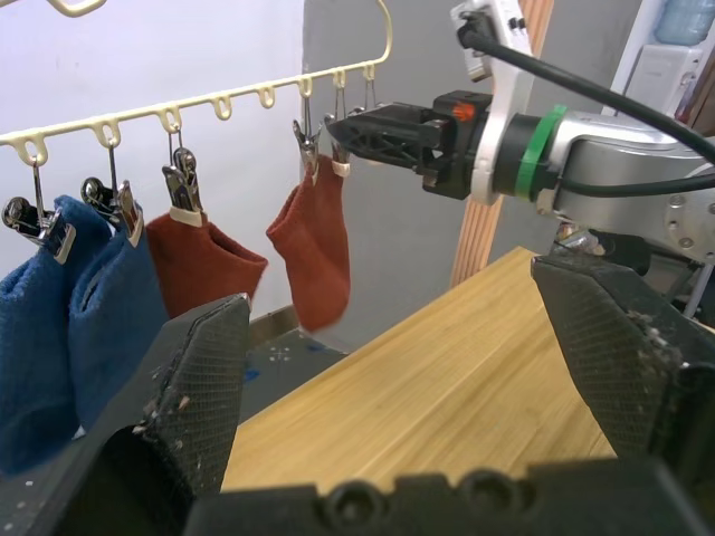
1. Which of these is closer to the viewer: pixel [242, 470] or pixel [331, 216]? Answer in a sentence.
Depth-wise, of pixel [242, 470] and pixel [331, 216], the nearer is pixel [242, 470].
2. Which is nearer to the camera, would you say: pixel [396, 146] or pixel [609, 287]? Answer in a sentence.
Between pixel [396, 146] and pixel [609, 287], the lens is nearest to pixel [609, 287].
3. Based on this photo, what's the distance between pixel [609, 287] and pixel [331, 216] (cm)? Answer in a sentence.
A straight line from pixel [609, 287] to pixel [331, 216] would be 31.5 centimetres long.
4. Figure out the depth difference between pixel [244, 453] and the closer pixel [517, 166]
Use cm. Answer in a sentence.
Taking pixel [517, 166] as the reference, pixel [244, 453] is farther away by 8.3 centimetres.
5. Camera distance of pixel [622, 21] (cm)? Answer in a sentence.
In camera coordinates, pixel [622, 21] has a depth of 83.1 centimetres.
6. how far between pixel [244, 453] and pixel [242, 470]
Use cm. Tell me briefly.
Straight-line distance, pixel [244, 453] to pixel [242, 470]: 1.4 centimetres.
